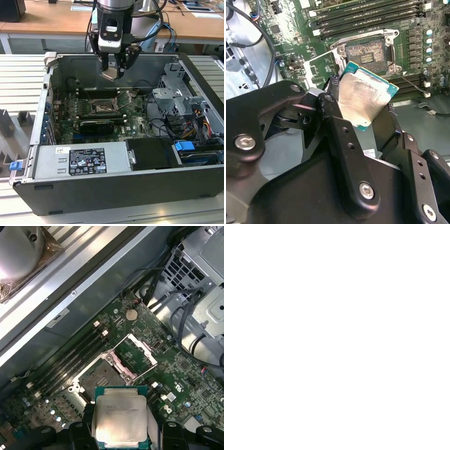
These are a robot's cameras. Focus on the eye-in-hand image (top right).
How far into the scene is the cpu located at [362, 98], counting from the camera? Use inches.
It's about 5.7 in away.
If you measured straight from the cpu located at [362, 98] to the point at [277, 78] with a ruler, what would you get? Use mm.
My estimate is 230 mm.
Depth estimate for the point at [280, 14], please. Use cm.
It's roughly 25.8 cm from the lens.
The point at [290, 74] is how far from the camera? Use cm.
Depth: 31.1 cm.
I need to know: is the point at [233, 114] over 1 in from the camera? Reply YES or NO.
YES
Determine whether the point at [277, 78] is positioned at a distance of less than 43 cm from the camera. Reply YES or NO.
YES
